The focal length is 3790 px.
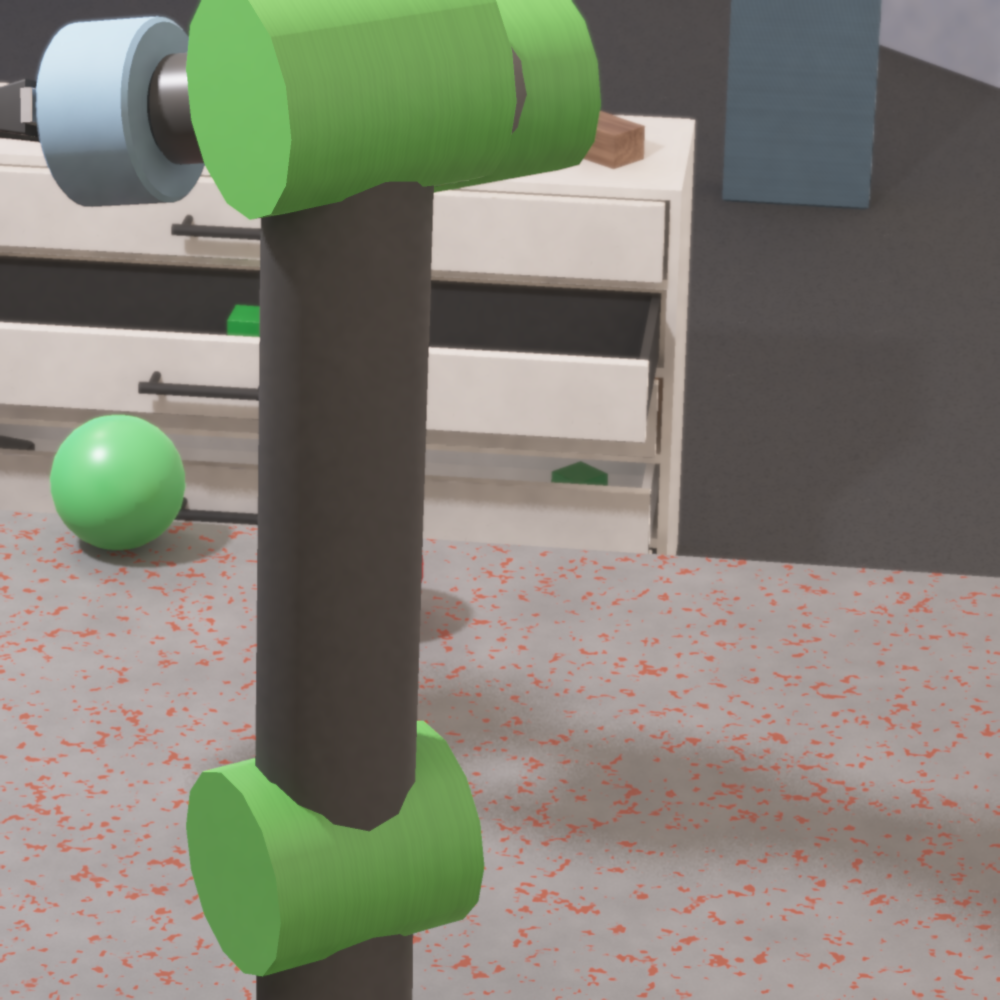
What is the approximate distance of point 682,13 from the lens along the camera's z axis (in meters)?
5.325

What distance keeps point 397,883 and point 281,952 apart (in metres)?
0.053

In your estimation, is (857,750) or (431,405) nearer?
(857,750)

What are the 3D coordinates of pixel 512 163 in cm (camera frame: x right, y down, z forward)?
(0.5, -14.4, 162.5)

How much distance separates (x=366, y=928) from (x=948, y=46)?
375.8 centimetres

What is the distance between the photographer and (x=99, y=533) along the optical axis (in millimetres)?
2063

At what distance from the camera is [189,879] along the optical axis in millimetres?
1772

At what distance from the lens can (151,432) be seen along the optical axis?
2071 mm

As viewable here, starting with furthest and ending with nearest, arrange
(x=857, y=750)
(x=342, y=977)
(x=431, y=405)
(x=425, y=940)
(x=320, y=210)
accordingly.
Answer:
1. (x=431, y=405)
2. (x=857, y=750)
3. (x=425, y=940)
4. (x=342, y=977)
5. (x=320, y=210)

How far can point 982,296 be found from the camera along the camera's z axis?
4363 mm

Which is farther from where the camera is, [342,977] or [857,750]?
[857,750]

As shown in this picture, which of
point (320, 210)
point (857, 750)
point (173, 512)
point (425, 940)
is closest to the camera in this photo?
point (320, 210)

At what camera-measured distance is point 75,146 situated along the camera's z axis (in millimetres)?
1672

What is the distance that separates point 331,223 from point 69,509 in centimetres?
72.9

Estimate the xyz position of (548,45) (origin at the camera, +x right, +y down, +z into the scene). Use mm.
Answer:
(21, -193, 1614)

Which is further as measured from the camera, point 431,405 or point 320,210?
point 431,405

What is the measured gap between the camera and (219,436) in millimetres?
3535

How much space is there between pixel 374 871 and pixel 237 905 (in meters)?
0.059

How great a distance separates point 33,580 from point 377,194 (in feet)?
2.447

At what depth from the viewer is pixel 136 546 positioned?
2082 millimetres

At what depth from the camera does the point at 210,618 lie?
202.0cm

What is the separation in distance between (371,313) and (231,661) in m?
0.622

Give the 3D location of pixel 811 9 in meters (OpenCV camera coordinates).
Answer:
(0.371, -0.584, 4.517)
